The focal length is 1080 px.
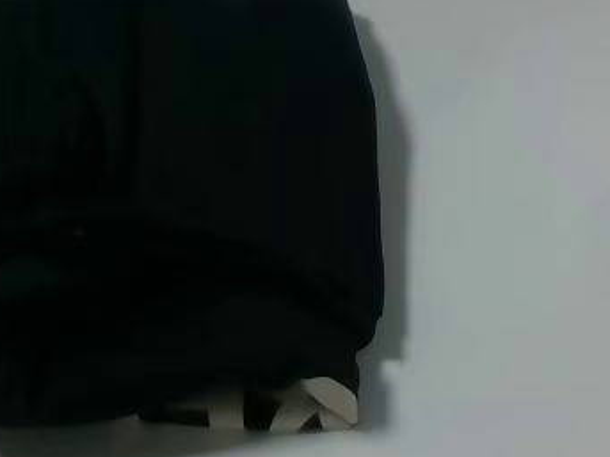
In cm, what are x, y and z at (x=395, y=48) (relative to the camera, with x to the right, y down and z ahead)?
(4.7, -9.3, 56.0)

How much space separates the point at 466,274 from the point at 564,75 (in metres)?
0.139

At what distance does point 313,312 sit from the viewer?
17.07 inches

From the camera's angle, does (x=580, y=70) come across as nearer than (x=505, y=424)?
No

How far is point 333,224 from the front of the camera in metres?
0.456

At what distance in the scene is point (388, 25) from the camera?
572 millimetres

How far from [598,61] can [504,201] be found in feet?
0.363

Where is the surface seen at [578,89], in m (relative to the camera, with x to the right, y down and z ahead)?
(0.135, -0.069, 0.538)

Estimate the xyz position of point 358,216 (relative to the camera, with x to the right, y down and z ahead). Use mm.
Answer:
(23, -5, 465)

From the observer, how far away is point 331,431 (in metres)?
0.418

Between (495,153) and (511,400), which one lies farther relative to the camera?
(495,153)

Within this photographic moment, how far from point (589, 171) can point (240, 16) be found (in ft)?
0.598

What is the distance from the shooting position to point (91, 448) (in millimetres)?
413

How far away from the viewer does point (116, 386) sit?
1.292ft

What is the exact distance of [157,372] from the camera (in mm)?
397

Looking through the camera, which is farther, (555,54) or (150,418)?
(555,54)

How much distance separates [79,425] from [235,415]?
0.200 ft

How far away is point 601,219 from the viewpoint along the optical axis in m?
0.483

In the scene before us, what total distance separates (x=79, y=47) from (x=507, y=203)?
0.693 ft

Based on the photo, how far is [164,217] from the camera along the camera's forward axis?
16.92 inches

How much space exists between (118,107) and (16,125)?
5.6 centimetres
